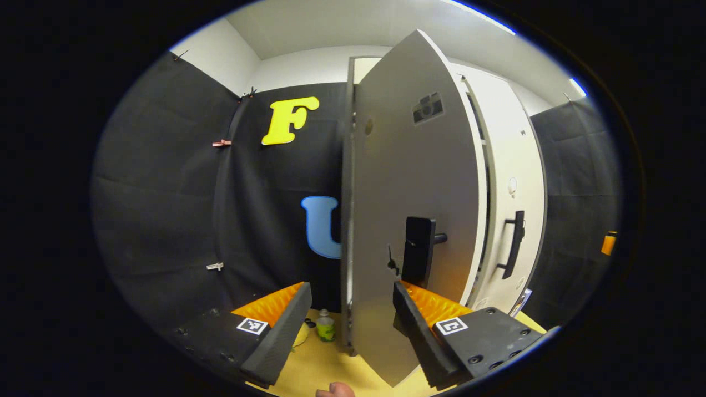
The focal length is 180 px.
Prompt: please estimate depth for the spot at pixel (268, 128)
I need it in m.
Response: 0.793 m.

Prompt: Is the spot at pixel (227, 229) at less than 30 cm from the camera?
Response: No.

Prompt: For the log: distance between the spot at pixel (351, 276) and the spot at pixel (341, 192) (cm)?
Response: 48.8 cm.

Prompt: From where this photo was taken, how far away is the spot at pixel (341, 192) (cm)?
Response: 78.3 cm.

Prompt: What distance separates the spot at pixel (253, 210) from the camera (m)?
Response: 0.774 m.

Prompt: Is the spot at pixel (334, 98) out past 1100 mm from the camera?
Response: No.

